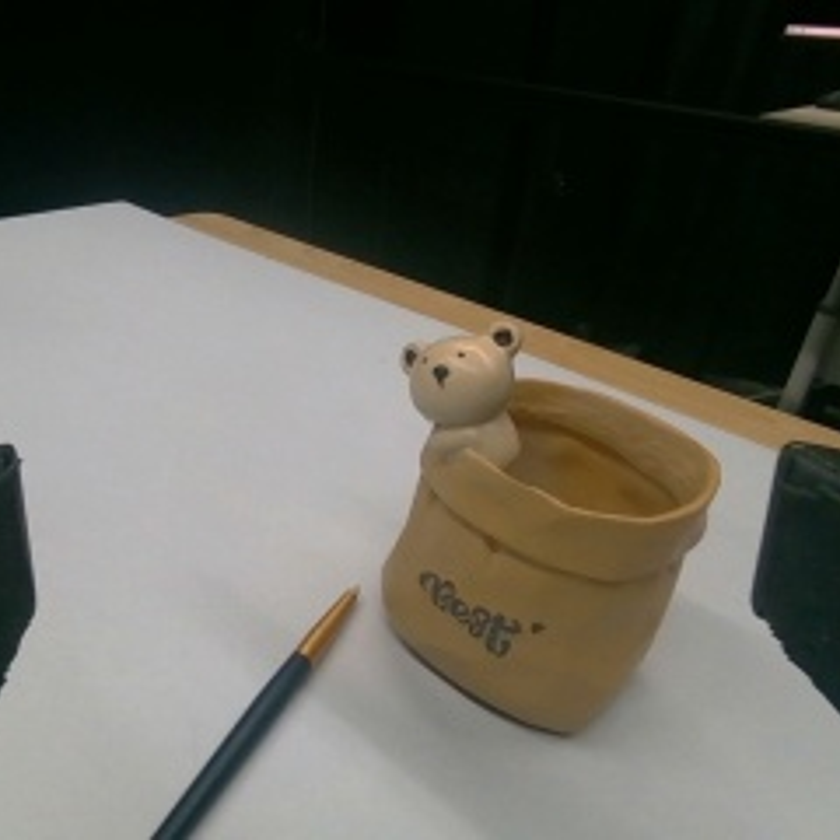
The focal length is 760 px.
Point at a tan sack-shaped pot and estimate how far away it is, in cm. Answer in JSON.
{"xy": [547, 561], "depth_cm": 19.1}
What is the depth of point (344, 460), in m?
0.342
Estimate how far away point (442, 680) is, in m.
0.234
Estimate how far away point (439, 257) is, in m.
1.620
